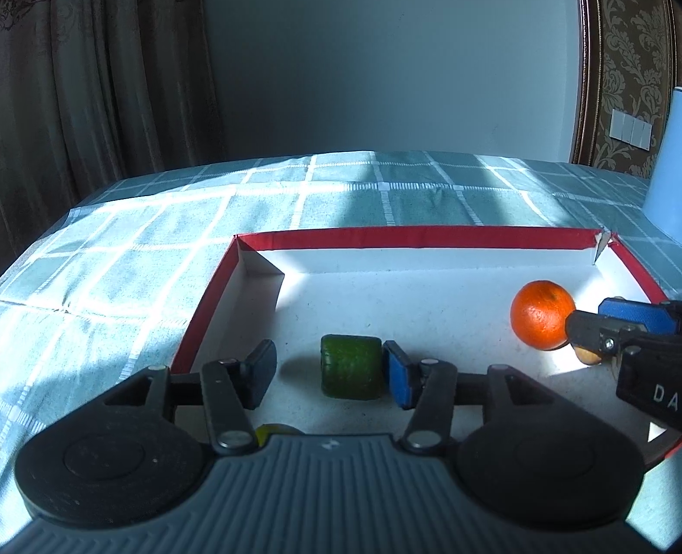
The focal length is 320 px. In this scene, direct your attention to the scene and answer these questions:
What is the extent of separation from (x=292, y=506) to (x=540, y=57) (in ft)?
3.628

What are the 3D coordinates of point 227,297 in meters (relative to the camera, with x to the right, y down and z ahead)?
(-0.073, 0.013, 0.200)

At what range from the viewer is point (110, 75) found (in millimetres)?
574

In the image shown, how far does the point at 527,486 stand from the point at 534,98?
107.1 cm

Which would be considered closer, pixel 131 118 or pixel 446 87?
pixel 131 118

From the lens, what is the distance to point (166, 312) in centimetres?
20.8

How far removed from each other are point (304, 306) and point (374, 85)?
921 millimetres

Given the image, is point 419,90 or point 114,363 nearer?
point 114,363

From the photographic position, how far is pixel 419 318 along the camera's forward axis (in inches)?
7.78

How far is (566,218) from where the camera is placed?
0.305 meters

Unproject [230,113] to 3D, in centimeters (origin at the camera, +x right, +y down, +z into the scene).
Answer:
(-40.7, -60.4, 103.4)

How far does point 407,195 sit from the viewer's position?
34.6 cm

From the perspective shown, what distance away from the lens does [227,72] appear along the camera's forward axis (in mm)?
937

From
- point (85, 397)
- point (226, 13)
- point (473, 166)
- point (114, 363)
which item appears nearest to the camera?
point (85, 397)

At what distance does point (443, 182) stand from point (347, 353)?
311mm

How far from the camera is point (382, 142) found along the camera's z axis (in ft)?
3.256

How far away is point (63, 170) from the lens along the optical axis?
528mm

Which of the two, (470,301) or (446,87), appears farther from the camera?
(446,87)

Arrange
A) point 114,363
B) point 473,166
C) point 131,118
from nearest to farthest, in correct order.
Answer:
point 114,363 → point 473,166 → point 131,118

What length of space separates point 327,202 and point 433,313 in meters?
0.188

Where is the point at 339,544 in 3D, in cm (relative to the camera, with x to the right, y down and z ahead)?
(0.0, 4.0, 3.6)

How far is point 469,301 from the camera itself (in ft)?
0.679

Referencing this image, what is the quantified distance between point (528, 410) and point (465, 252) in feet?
0.584
